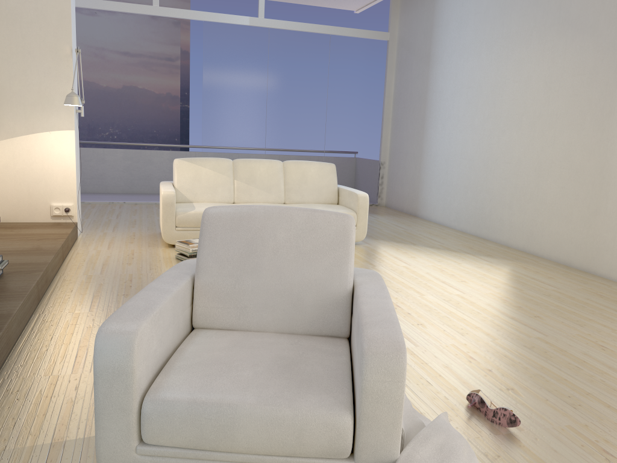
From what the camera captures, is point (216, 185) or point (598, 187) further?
point (216, 185)

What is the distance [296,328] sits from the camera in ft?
6.81

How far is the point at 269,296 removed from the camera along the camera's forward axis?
2.07 metres

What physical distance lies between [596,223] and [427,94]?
11.9ft

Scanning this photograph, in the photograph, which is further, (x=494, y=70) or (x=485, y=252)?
(x=494, y=70)

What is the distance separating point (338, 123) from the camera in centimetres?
880

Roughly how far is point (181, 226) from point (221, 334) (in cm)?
334

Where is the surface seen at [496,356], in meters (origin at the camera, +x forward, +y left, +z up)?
(2.95, -1.03, -0.69)

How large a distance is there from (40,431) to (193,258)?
2711 millimetres

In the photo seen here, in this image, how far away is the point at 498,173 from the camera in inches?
248

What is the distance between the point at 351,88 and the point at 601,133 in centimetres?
458

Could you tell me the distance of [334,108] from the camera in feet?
28.6

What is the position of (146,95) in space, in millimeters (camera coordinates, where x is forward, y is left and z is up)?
(13756, 4181, 3498)

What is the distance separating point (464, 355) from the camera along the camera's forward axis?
2941 mm

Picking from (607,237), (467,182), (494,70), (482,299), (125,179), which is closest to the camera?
(482,299)

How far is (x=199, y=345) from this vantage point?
193 centimetres

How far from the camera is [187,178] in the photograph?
573 centimetres

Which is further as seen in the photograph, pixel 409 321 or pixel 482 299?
pixel 482 299

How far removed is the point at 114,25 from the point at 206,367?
12.9m

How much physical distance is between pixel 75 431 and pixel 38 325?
1.26 metres

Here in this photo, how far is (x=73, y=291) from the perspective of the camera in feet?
12.2

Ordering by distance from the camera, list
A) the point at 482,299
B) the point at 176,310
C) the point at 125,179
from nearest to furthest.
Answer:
the point at 176,310, the point at 482,299, the point at 125,179

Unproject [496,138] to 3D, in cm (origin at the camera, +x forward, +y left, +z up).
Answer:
(634, -223, 110)
